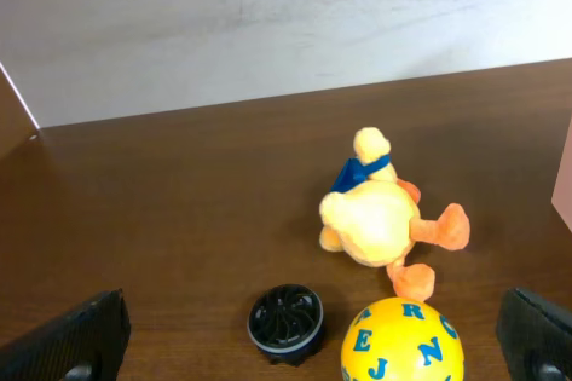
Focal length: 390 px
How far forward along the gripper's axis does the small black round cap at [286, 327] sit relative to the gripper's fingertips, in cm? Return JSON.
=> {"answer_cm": 11.5}
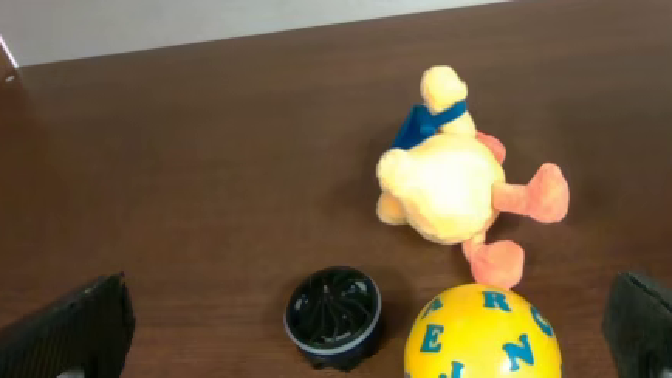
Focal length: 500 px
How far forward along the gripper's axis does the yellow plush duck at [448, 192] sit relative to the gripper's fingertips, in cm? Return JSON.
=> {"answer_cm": 16.8}
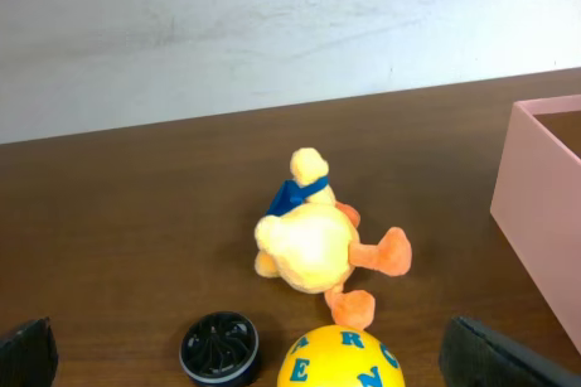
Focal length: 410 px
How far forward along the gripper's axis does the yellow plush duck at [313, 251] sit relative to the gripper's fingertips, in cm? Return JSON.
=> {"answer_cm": 16.8}
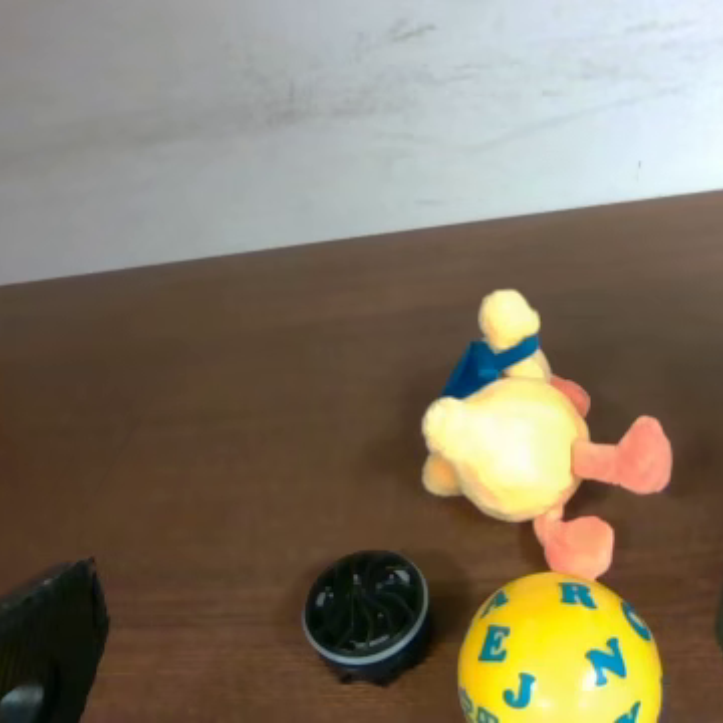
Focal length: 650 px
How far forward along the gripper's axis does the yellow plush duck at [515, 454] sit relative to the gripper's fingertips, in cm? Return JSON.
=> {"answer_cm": 16.8}
